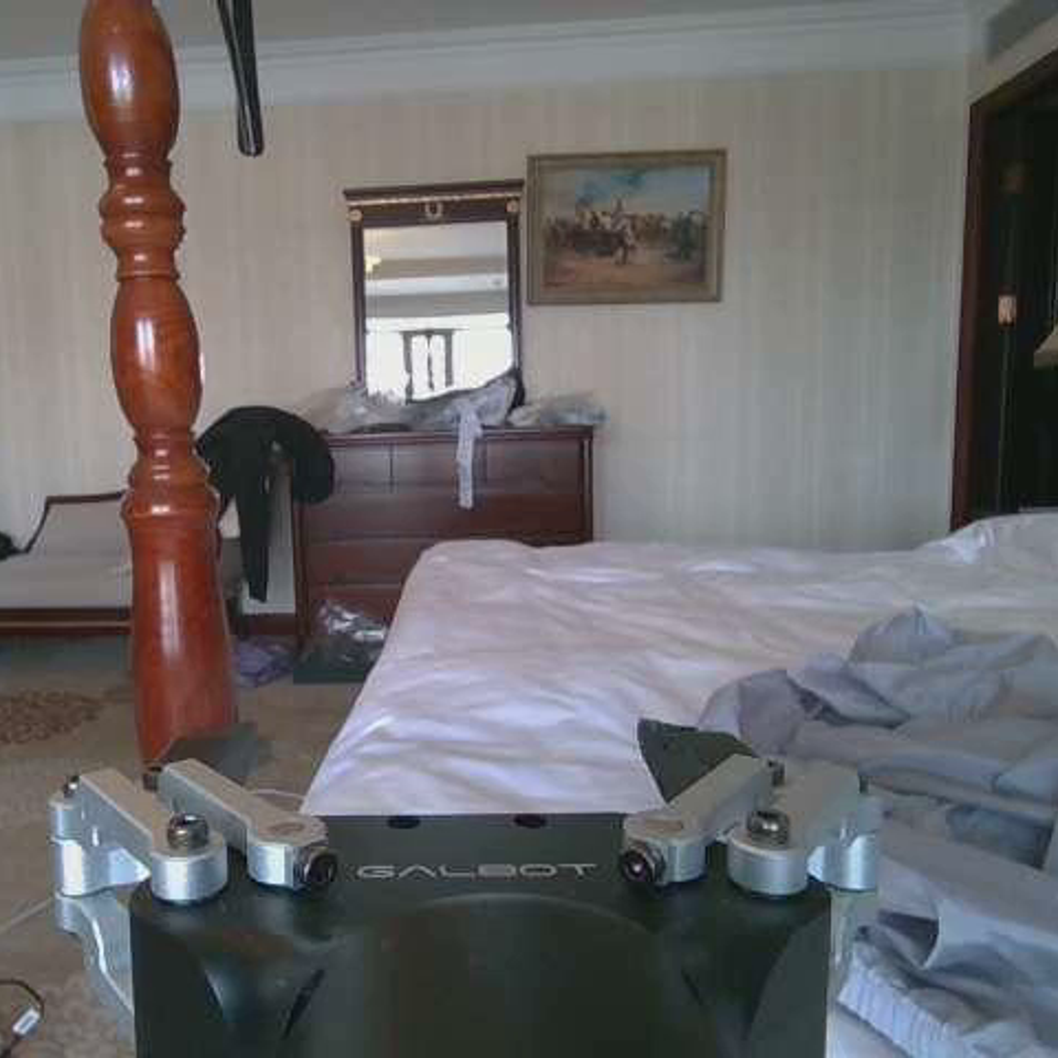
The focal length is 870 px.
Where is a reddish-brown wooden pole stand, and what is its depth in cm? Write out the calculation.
Location: (126, 54)
Edges: (116, 381), (199, 374)
Apparent size = √((199 − 116)² + (381 − 374)²) = 83 px
Real size ≈ 7.2 cm
Depth = focal length × real size / apparent size = 870 × 7.2 / 83 = 75.5 cm
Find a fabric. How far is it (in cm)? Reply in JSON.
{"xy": [234, 446], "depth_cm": 307.5}
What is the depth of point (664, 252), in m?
3.646
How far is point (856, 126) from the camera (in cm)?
353.9
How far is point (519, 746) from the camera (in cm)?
71.8
